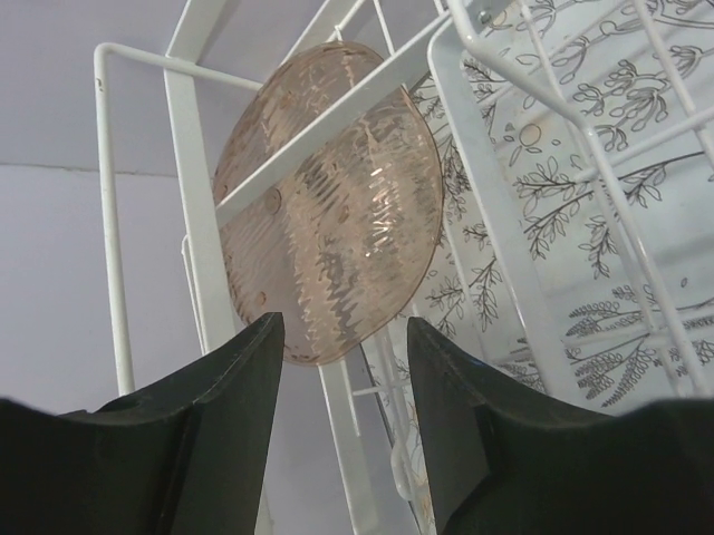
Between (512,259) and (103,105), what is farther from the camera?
(103,105)

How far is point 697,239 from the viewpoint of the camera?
0.14 m

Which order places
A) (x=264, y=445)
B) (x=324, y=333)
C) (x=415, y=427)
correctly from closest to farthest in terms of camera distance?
1. (x=264, y=445)
2. (x=324, y=333)
3. (x=415, y=427)

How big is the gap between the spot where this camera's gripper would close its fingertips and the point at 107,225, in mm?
93

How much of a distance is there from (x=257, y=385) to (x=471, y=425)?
5.7 centimetres

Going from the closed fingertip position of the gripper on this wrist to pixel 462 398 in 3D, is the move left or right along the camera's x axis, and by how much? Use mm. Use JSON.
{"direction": "right", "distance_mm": 22}

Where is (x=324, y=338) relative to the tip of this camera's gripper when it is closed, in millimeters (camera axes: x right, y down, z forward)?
(-9, 12, 48)

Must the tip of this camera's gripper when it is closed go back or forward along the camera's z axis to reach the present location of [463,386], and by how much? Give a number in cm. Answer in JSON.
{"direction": "back", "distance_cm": 6.3}

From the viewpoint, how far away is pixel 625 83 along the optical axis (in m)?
0.15

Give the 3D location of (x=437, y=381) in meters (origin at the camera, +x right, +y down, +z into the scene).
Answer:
(0.020, 0.025, 0.100)

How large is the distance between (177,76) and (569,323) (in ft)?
0.68

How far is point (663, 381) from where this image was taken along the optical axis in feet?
0.49

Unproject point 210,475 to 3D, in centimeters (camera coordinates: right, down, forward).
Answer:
(-2.3, 3.4, 7.3)

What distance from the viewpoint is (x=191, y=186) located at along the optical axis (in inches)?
7.61

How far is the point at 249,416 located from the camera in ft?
0.33

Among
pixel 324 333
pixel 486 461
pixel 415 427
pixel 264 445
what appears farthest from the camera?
pixel 415 427

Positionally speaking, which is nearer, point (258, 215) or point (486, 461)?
point (486, 461)

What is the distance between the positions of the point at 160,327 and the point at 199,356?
0.092 feet

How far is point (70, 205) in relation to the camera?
0.810ft

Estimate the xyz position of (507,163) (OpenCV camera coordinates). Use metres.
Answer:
(0.068, -0.047, 0.188)

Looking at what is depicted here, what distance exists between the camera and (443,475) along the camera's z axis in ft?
0.31

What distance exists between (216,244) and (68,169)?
132 millimetres

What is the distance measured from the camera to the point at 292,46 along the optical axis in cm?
22.2

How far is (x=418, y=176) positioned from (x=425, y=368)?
7.5 cm

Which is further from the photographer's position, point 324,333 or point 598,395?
point 324,333

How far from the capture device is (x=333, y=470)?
0.28 meters

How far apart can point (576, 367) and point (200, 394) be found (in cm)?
14.8
